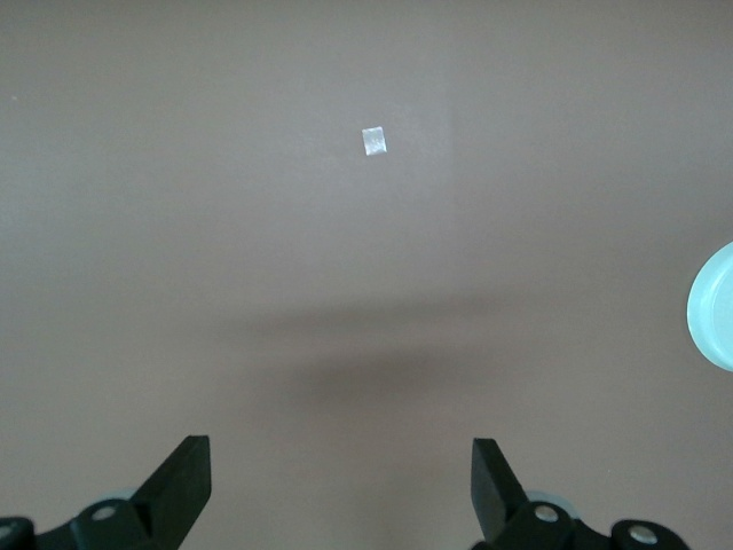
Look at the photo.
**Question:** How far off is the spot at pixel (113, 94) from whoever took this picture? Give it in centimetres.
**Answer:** Approximately 50.9 cm

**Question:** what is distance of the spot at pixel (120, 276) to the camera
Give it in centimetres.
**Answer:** Approximately 54.7 cm

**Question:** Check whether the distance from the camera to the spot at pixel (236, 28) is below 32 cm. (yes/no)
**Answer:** No

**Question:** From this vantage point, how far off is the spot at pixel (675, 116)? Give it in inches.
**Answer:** Approximately 20.2 in

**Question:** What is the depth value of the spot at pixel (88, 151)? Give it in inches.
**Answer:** Approximately 20.5 in

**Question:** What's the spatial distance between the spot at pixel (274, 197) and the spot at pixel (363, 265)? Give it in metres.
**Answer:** Approximately 0.134 m

